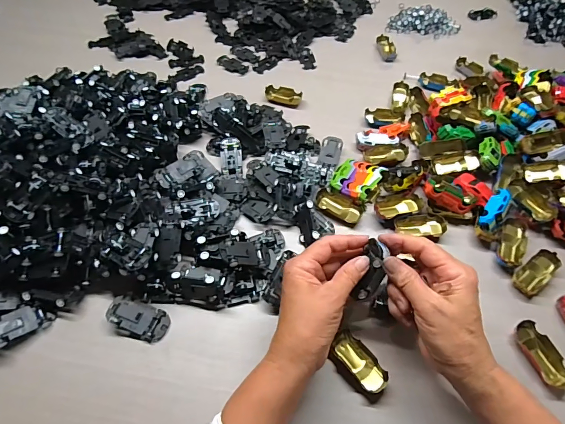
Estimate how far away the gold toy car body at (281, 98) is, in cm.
62.7
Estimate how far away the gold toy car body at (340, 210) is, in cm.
48.9
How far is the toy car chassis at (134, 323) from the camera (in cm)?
39.2
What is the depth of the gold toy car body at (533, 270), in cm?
43.5
